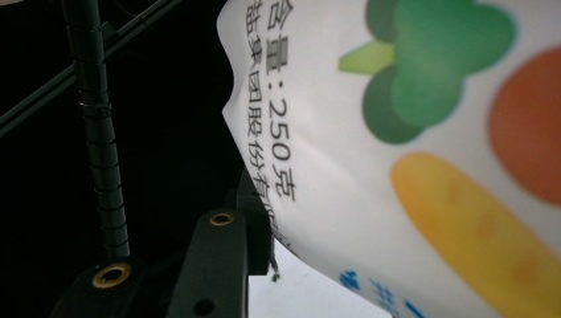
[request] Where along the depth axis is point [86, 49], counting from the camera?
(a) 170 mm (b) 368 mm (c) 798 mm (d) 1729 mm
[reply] a
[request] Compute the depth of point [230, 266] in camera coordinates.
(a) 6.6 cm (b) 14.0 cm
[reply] a
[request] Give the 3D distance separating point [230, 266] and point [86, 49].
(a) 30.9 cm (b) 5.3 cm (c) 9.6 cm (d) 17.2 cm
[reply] d
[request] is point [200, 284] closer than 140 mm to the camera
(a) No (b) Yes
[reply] b
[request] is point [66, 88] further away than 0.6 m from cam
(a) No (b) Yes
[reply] b
